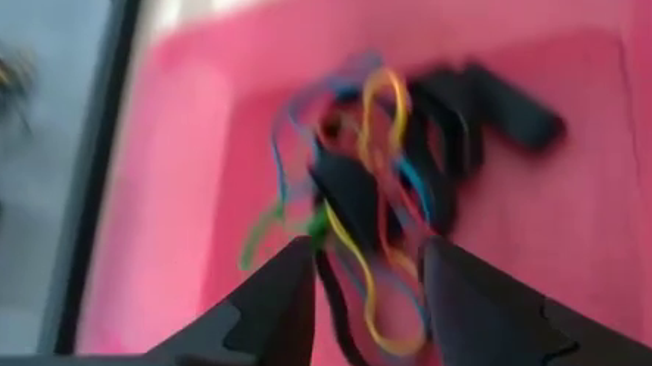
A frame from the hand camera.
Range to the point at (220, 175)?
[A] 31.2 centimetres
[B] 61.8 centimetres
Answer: A
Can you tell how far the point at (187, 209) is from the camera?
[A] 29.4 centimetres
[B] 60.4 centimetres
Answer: A
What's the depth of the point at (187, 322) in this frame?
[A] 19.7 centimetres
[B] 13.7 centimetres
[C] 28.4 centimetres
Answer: C
